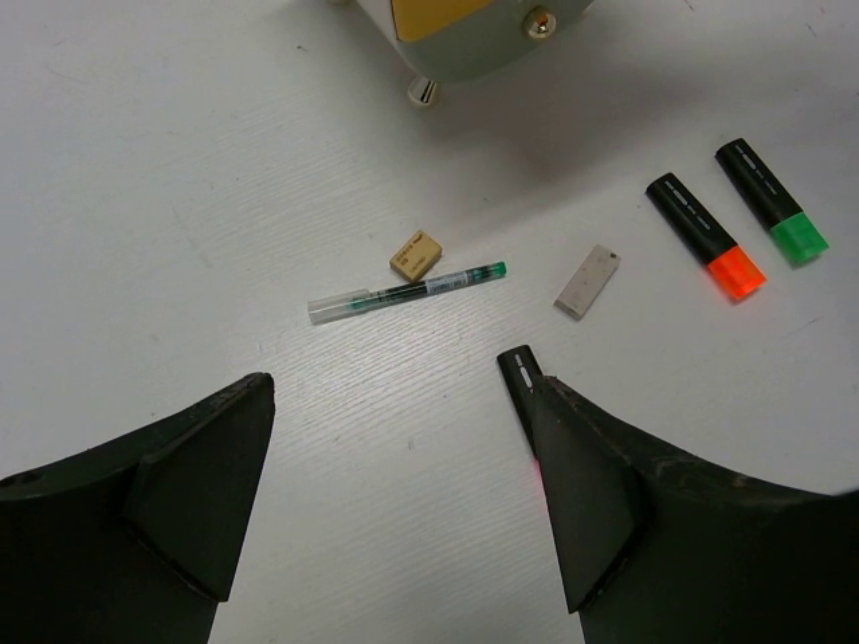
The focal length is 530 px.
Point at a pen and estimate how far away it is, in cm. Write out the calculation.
Pixel: (346, 305)
Opposite edges: (309, 315), (505, 265)
Span in the image = sqrt((505 - 309)^2 + (315 - 265)^2) = 202 px
Physical span: about 14.2 cm
Depth = focal length * physical span / span in the image = 530 * 14.2 / 202 = 37.3 cm
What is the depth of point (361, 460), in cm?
34.5
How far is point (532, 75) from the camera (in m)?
0.426
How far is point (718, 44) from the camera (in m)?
0.439
